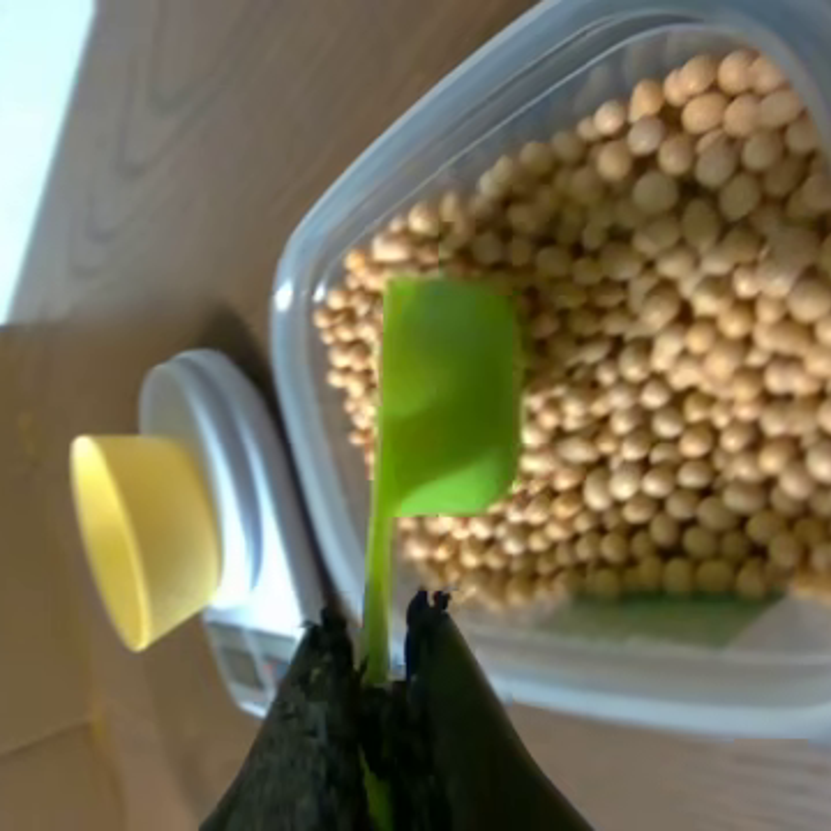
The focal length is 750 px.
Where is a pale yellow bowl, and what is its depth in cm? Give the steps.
Pixel: (146, 515)
Edges: (127, 437), (172, 628)
Apparent span = sqrt((172 - 127)^2 + (628 - 437)^2) = 196 px
True span: about 10.0 cm
Depth = focal length * true span / apparent span = 750 * 10.0 / 196 = 38.3 cm
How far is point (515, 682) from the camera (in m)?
0.15
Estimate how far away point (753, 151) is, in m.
0.12
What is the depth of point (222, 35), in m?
0.36
